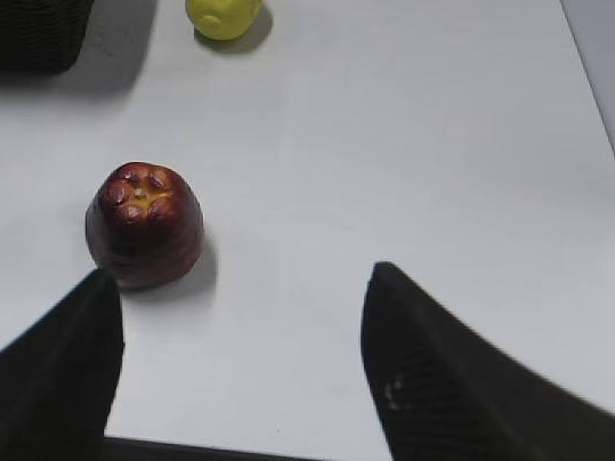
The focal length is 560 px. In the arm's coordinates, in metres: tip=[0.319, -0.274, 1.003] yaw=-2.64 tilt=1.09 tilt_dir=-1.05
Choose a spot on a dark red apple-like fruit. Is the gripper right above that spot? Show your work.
Dark red apple-like fruit: at (146, 226)
Where the gripper would land: below the picture
Gap right in the picture ≈ -0.059 m
Gap up in the picture ≈ 0.132 m
Picture right, in the arm's axes = (cos(yaw), sin(yaw)) = (cos(-2.64), sin(-2.64)) = (-0.877, -0.481)
Picture up, in the arm's axes = (-sin(yaw), cos(yaw)) = (0.481, -0.877)
Move = gap right × picture right + gap up × picture up = -0.059 × (-0.877, -0.481) + 0.132 × (0.481, -0.877) = (0.115, -0.087) m
Target = tip + move = (0.319, -0.274) + (0.115, -0.087) = (0.434, -0.361) m
Distance to move = √(0.115² + (-0.087)²) = 0.144 m
Lined up (within 0.02 m)? 0.144 ≥ 0.02, so no
